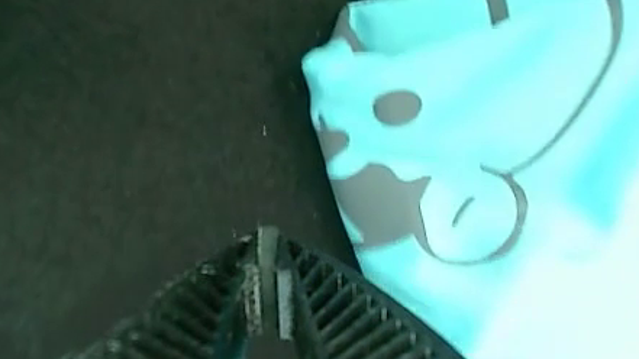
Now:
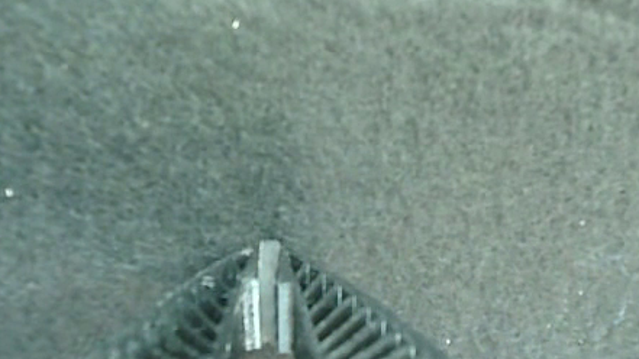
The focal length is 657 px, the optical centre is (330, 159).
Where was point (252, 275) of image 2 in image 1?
moved
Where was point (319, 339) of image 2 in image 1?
on the gripper
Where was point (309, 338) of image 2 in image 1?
on the gripper
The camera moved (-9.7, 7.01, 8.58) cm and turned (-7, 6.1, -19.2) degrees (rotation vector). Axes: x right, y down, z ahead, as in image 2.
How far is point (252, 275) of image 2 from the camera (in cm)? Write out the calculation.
Same point in image 1: it moved, so can't triangulate
Depth ≈ 12.1 cm
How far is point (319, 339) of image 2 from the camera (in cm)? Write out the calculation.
Same point in image 1: it moves with the camera, so can't triangulate
Depth ≈ 10.1 cm
